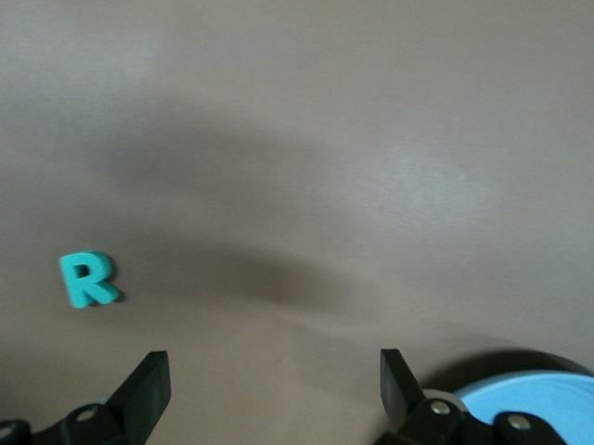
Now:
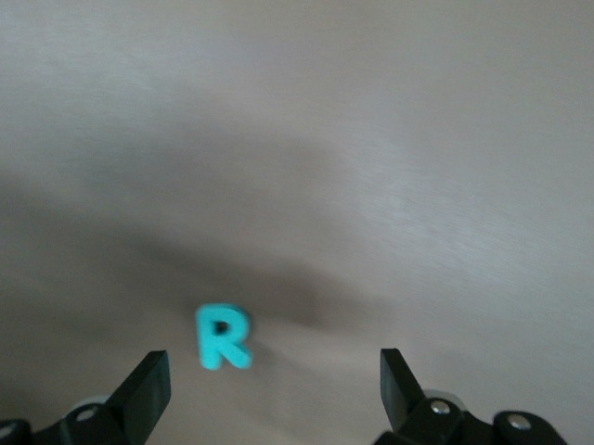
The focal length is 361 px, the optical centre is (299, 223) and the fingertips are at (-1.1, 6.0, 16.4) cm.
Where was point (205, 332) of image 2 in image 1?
[70, 275]
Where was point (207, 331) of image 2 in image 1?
[71, 274]
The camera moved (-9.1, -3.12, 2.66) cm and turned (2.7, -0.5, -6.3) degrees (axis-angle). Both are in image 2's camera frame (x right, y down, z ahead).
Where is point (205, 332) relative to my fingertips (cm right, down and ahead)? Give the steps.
Same point in image 1: (70, 275)
Lens distortion: small
Corrected for the turn = (70, 275) rotated by (-2.7, 0.5, 6.3) degrees = (68, 267)
Shift in x = 68 - 205 = -137 px
Pixels from centre = 68 - 299 = -231 px
Depth = (focal length × move right - pixels from centre × move ahead) / shift = (361 × (-9.1) - (-231) × 2.66) / (-137) = (-3285.1 - (-614.46)) / (-137) = -2670.64 / (-137) = 19.5 cm
Right of the camera = (x - centre x) × depth / focal length = (205 - 299) × 19.5 / 361 = -5.1 cm
Down from the camera = (y - centre y) × depth / focal length = (332 - 223) × 19.5 / 361 = 5.9 cm
From the fingertips = (right, down, depth) - fingertips = (-5.1, 5.9, 19.5) - (-1.1, 6.0, 16.4) = (-4.0, -0.1, 3.1) cm
Would closing now pinch that exact spot? no
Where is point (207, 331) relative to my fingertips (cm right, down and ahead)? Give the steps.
Same point in image 1: (71, 274)
Lens distortion: small
Corrected for the turn = (71, 274) rotated by (-2.7, 0.5, 6.3) degrees = (69, 266)
Shift in x = 69 - 207 = -138 px
Pixels from centre = 69 - 299 = -230 px
Depth = (focal length × move right - pixels from centre × move ahead) / shift = (361 × (-9.1) - (-230) × 2.66) / (-138) = (-3285.1 - (-611.8)) / (-138) = -2673.3 / (-138) = 19.4 cm
Right of the camera = (x - centre x) × depth / focal length = (207 - 299) × 19.4 / 361 = -4.9 cm
Down from the camera = (y - centre y) × depth / focal length = (331 - 223) × 19.4 / 361 = 5.8 cm
From the fingertips = (right, down, depth) - fingertips = (-4.9, 5.8, 19.4) - (-1.1, 6.0, 16.4) = (-3.8, -0.2, 3.0) cm
Would closing now pinch that exact spot? no
